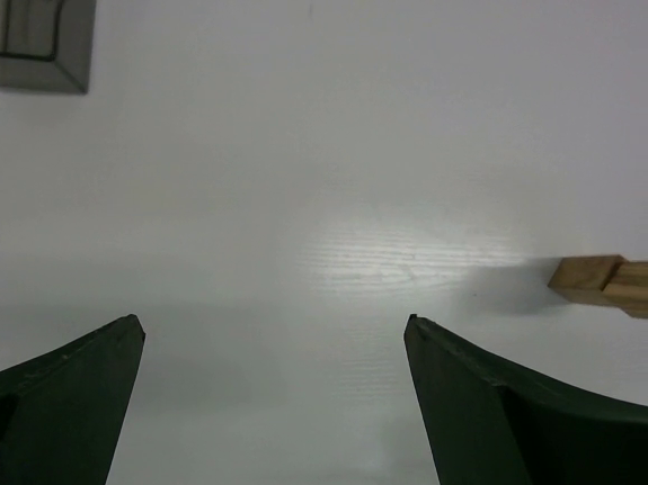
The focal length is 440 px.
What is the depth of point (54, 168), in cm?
34.2
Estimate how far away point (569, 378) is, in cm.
36.9
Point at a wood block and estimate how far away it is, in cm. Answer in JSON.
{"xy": [582, 278], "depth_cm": 33.3}
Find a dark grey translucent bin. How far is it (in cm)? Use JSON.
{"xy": [45, 27], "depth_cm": 28.3}
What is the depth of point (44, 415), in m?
0.090
